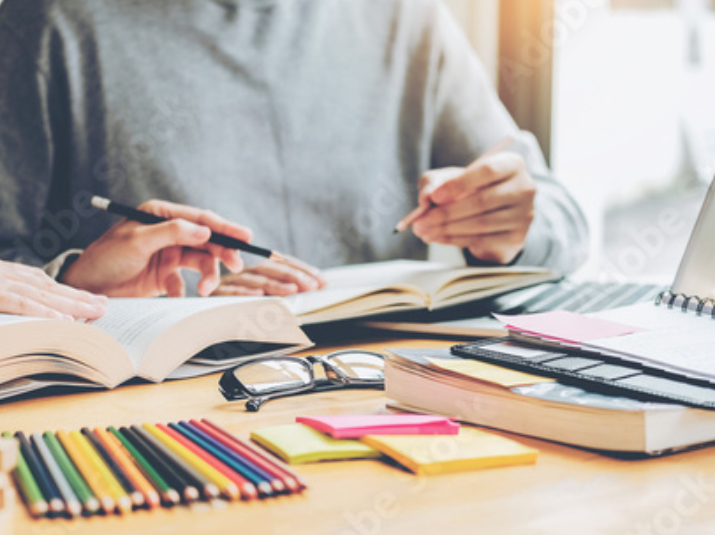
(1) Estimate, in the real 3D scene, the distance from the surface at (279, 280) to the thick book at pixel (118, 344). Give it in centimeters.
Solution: 29.3 centimeters
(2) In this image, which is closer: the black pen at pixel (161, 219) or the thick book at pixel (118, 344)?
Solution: the thick book
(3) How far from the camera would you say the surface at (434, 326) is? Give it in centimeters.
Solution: 112.4 centimeters
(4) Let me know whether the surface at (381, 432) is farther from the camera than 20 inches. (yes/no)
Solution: yes
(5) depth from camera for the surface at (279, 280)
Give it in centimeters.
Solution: 122.3 centimeters
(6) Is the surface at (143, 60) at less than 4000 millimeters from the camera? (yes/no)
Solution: yes
